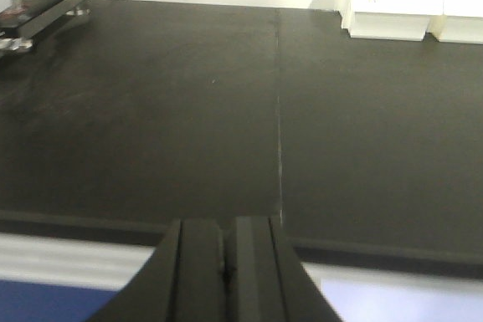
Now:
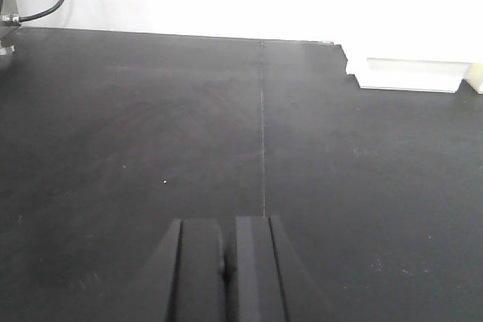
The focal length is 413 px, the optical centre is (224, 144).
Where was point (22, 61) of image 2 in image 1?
[95, 19]
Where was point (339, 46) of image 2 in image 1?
[337, 12]
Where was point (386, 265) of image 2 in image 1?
[351, 117]
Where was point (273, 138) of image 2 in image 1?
[284, 62]
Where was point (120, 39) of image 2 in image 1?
[166, 6]
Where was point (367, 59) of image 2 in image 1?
[355, 13]
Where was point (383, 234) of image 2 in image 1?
[352, 106]
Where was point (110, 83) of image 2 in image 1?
[165, 32]
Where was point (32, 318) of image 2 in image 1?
[146, 131]
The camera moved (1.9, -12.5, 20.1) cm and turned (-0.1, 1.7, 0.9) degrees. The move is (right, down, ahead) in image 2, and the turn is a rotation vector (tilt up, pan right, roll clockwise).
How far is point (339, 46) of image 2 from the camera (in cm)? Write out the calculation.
Same point in image 1: (337, 12)
Lens distortion: small
Corrected for the turn = (337, 12) rotated by (0.1, -1.7, -0.9) degrees = (322, 11)
Shift in y = 11 - 46 = -35 px
Pixels from centre = 11 - 144 = -133 px
Depth = (focal length * move down - pixels from centre * move ahead) / shift = (413 * (-12.5) - (-133) * 20.1) / (-35) = (-5162.5 - (-2673.3)) / (-35) = -2489.2 / (-35) = 71.1 cm
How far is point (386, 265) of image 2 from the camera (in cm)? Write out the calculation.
Same point in image 1: (351, 117)
Lens distortion: small
Corrected for the turn = (351, 117) rotated by (0.1, -1.7, -0.9) degrees = (337, 115)
Shift in y = 115 - 265 = -150 px
Pixels from centre = 115 - 144 = -29 px
Depth = (focal length * move down - pixels from centre * move ahead) / shift = (413 * (-12.5) - (-29) * 20.1) / (-150) = (-5162.5 - (-582.9)) / (-150) = -4579.6 / (-150) = 30.5 cm
